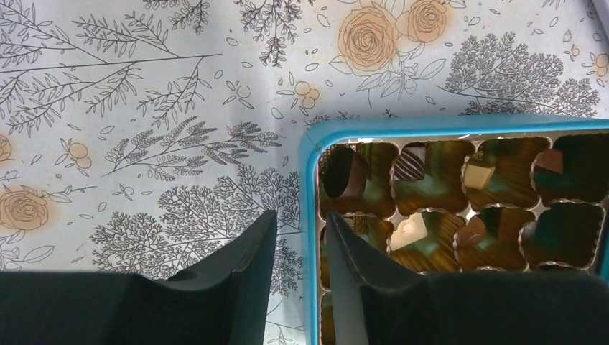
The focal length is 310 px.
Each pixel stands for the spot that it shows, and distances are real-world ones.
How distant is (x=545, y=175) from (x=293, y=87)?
169mm

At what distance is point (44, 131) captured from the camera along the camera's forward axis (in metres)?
0.179

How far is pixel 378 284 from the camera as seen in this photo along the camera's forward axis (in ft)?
0.216

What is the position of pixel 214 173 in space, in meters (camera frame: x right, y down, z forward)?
(-0.059, -0.001, 0.201)

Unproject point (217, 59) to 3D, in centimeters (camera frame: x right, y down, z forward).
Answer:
(-5.3, -6.9, 18.3)

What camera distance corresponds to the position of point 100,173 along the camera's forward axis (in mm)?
190

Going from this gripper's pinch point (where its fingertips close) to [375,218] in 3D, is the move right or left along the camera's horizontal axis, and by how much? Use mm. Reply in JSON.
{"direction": "right", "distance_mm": 41}

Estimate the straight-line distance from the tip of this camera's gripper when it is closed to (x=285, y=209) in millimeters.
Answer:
67

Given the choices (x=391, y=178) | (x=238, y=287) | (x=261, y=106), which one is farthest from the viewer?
(x=261, y=106)

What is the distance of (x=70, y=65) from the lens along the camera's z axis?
17.2 cm

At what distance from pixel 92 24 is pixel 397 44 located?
179 millimetres

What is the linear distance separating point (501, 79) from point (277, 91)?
0.157m

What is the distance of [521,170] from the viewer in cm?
18.4

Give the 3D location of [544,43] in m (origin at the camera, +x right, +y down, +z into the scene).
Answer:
(0.165, -0.092, 0.212)

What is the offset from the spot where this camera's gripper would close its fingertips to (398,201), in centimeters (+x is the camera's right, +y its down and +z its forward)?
(5.6, -0.4, 3.1)

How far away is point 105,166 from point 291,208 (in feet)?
0.393

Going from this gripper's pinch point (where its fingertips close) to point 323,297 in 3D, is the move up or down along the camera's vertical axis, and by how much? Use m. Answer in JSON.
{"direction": "down", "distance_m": 0.055}

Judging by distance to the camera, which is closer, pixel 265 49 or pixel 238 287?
pixel 238 287

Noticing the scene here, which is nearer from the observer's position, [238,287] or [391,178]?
[238,287]

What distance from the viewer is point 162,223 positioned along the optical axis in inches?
8.04

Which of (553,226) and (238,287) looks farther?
(553,226)

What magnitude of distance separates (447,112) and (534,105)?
69 millimetres

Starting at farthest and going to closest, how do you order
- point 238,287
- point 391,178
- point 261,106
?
point 261,106, point 391,178, point 238,287

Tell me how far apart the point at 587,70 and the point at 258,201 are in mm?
255

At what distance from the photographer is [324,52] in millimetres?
191

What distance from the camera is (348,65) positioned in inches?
7.70

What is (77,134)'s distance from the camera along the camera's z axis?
7.16 inches
